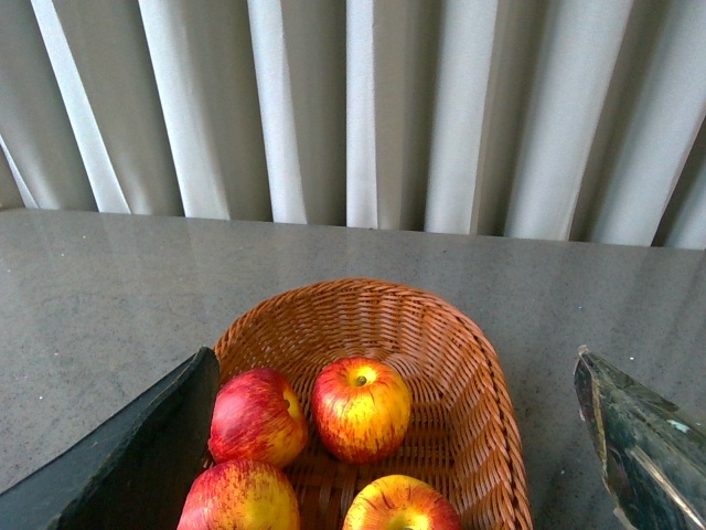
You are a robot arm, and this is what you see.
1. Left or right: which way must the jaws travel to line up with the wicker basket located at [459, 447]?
right
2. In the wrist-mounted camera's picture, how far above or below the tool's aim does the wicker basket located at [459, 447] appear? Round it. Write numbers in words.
twenty centimetres down
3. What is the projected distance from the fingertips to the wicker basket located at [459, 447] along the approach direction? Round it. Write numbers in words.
fourteen centimetres
